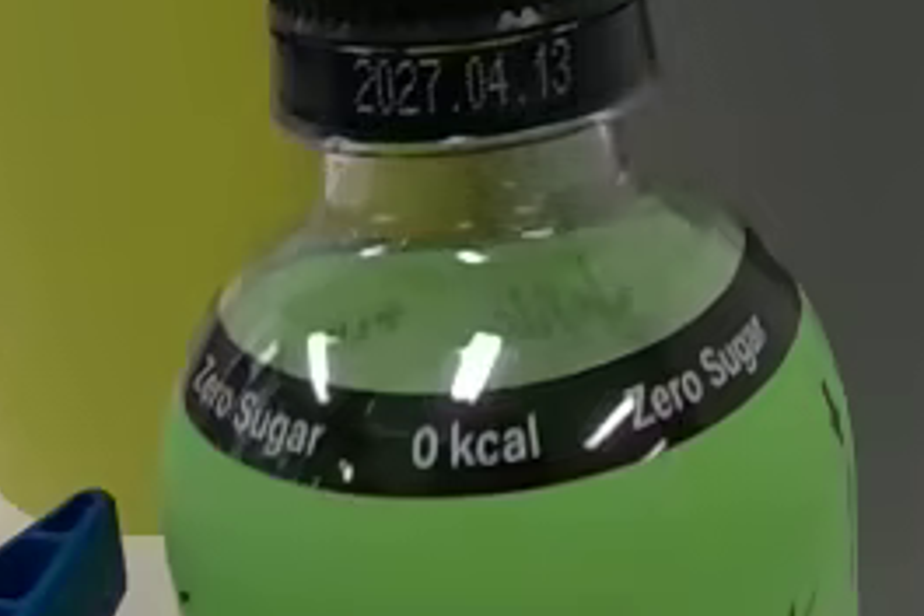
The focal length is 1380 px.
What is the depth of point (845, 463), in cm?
11.9
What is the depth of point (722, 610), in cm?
10.4
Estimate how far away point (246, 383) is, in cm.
10.6
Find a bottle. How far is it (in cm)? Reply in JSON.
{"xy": [512, 572], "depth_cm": 9.8}
